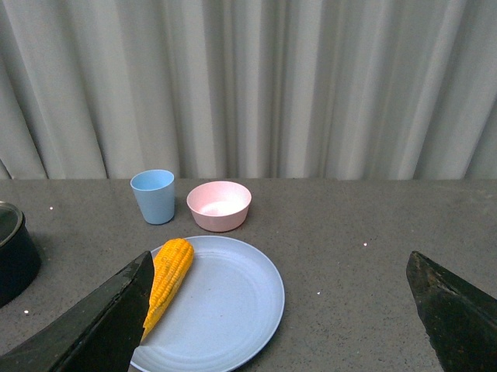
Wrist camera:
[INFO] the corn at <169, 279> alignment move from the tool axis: Left by 0.11 m, down by 0.24 m.
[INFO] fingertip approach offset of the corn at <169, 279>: 0.22 m.
